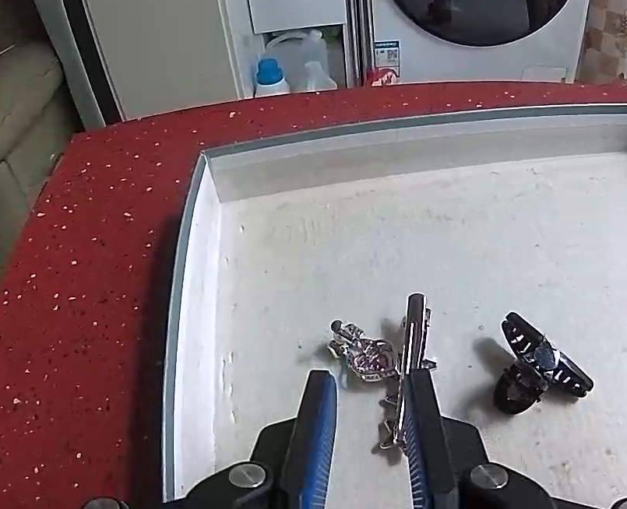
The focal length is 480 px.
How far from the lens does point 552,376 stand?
0.510ft

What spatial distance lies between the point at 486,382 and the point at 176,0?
81.8cm

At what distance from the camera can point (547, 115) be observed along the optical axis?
238 mm

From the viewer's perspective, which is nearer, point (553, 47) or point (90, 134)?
point (90, 134)

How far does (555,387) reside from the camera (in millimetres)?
163

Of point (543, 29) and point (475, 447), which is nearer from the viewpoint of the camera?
point (475, 447)

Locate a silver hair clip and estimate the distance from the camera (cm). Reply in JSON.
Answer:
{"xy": [414, 337], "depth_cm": 17.8}

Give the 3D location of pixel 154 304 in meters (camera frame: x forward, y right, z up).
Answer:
(0.228, -0.079, -0.024)

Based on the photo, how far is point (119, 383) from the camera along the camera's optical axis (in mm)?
201

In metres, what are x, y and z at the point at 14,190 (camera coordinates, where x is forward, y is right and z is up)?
(0.685, -0.502, 0.106)

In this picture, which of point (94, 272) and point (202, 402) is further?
point (94, 272)

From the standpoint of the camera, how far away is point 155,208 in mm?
278

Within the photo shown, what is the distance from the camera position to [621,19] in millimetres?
1008

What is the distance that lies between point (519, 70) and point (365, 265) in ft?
3.767

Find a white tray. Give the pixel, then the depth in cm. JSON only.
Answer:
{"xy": [199, 274], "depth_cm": 20.9}

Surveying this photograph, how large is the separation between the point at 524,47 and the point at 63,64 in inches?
42.81

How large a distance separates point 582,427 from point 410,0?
107.9cm

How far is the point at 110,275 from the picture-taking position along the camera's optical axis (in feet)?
0.808

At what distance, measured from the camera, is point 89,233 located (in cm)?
27.3
